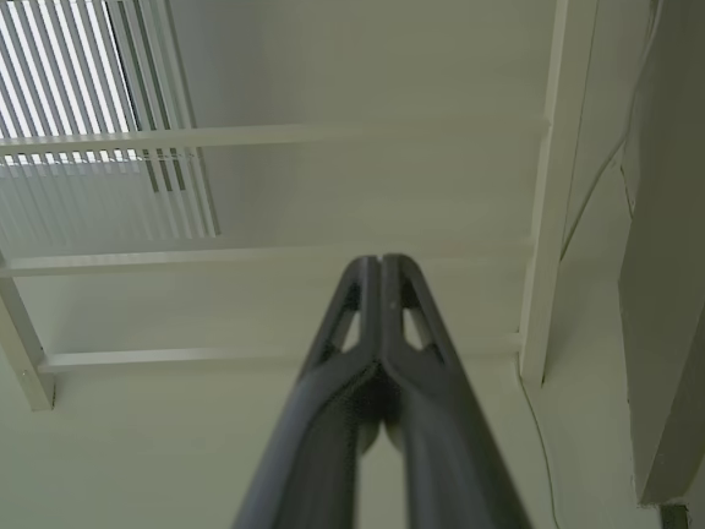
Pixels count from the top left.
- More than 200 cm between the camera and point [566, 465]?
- No.
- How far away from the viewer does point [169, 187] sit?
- 109 cm.
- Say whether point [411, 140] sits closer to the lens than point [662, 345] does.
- No.
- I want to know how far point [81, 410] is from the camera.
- 108 cm.
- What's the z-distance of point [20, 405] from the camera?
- 109 cm.
